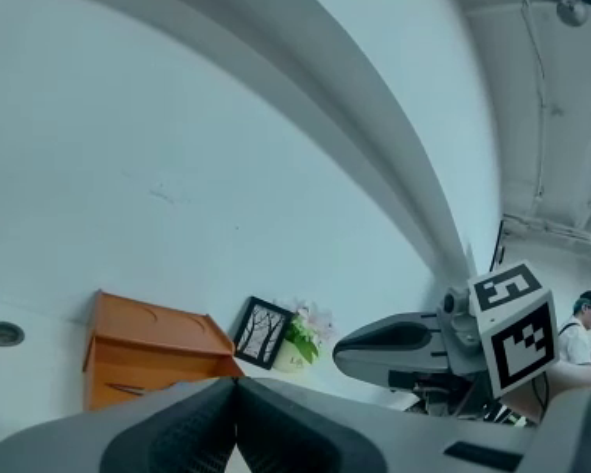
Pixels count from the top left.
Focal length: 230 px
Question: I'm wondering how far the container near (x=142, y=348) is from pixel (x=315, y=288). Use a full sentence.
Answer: The estimated distance from the container near (x=142, y=348) to pixel (x=315, y=288) is 54.6 centimetres.

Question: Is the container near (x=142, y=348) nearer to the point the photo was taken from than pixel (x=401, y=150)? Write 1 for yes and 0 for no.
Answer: 1

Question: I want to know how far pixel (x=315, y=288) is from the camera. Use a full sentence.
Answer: In camera coordinates, pixel (x=315, y=288) has a depth of 74.3 centimetres.

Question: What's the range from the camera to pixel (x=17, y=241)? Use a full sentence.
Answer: Pixel (x=17, y=241) is at a depth of 22.5 centimetres.

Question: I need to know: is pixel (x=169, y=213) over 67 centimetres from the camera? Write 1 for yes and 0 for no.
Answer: 0

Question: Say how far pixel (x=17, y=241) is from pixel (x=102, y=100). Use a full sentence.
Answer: Pixel (x=102, y=100) lies at a distance from pixel (x=17, y=241) of about 29.1 centimetres.

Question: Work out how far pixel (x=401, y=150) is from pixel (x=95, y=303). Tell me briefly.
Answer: Straight-line distance, pixel (x=401, y=150) to pixel (x=95, y=303): 95.2 centimetres.

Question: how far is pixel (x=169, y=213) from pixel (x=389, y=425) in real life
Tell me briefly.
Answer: Straight-line distance, pixel (x=389, y=425) to pixel (x=169, y=213): 45.8 centimetres.

